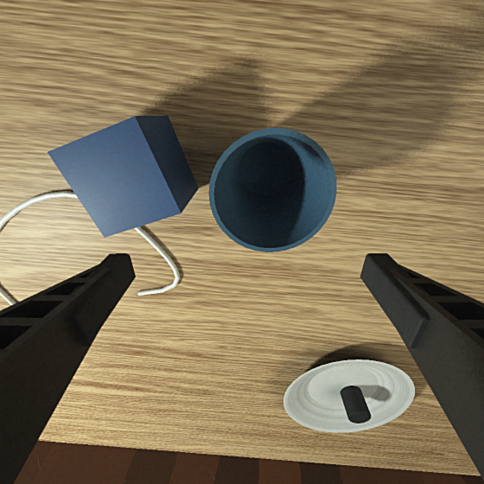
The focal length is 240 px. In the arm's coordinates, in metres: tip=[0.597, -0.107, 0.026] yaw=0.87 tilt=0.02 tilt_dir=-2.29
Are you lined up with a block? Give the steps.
Block: at (128, 173)
Going straight down, the gripper lands at: (249, 186)
Offset right in the image ≈ -0.075 m
Offset up in the image ≈ 0.025 m
Image right, in the arm's axes = (cos(yaw), sin(yaw)) = (cos(0.87), sin(0.87)) = (0.645, 0.764)
Image up, in the arm's axes = (-sin(yaw), cos(yaw)) = (-0.764, 0.645)
Move = offset right × image right + offset up × image up = -0.075 × (0.645, 0.764) + 0.025 × (-0.764, 0.645) = (-0.067, -0.041) m
New position = tip + move = (0.597, -0.107) + (-0.067, -0.041) = (0.530, -0.148) m
Distance to move = √((-0.067)² + (-0.041)²) = 0.079 m
Lined up (within 0.02 m)? 0.079 ≥ 0.02, so no
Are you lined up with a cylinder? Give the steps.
Cylinder: at (355, 404)
Going straight down, the gripper lands at: (249, 186)
Offset right in the image ≈ 0.141 m
Offset up in the image ≈ -0.284 m
Image right, in the arm's axes = (cos(yaw), sin(yaw)) = (cos(0.87), sin(0.87)) = (0.645, 0.764)
Image up, in the arm's axes = (-sin(yaw), cos(yaw)) = (-0.764, 0.645)
Move = offset right × image right + offset up × image up = 0.141 × (0.645, 0.764) + (-0.284) × (-0.764, 0.645) = (0.308, -0.075) m
New position = tip + move = (0.597, -0.107) + (0.308, -0.075) = (0.905, -0.182) m
Distance to move = √(0.308² + (-0.075)²) = 0.317 m
Lined up (within 0.02 m)? 0.317 ≥ 0.02, so no
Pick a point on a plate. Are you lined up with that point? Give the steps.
Plate: at (325, 398)
Going straight down, the gripper lands at: (249, 186)
Offset right in the image ≈ 0.113 m
Offset up in the image ≈ -0.315 m
Image right, in the arm's axes = (cos(yaw), sin(yaw)) = (cos(0.87), sin(0.87)) = (0.645, 0.764)
Image up, in the arm's axes = (-sin(yaw), cos(yaw)) = (-0.764, 0.645)
Move = offset right × image right + offset up × image up = 0.113 × (0.645, 0.764) + (-0.315) × (-0.764, 0.645) = (0.314, -0.117) m
New position = tip + move = (0.597, -0.107) + (0.314, -0.117) = (0.911, -0.224) m
Distance to move = √(0.314² + (-0.117)²) = 0.335 m
Lined up (within 0.02 m)? 0.335 ≥ 0.02, so no
